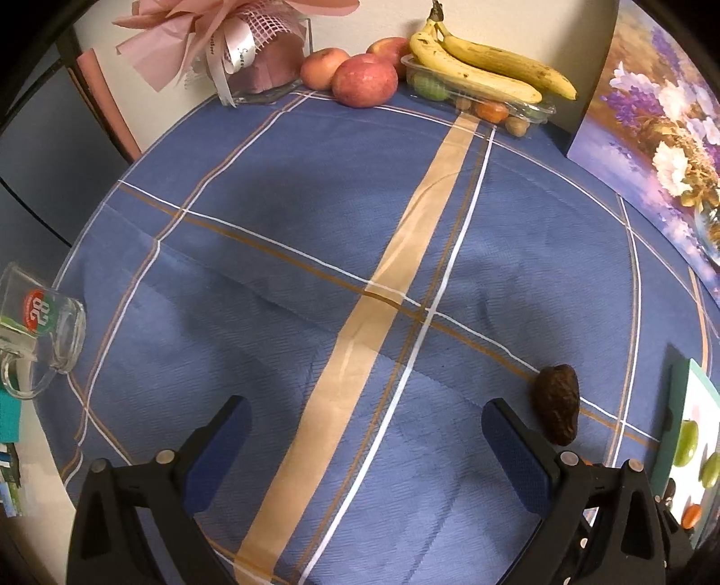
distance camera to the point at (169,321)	6.8 in
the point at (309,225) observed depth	7.7 in
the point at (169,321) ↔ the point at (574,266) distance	13.1 in
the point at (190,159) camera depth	9.4 in
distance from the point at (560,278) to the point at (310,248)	7.8 in
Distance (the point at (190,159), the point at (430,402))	13.8 in
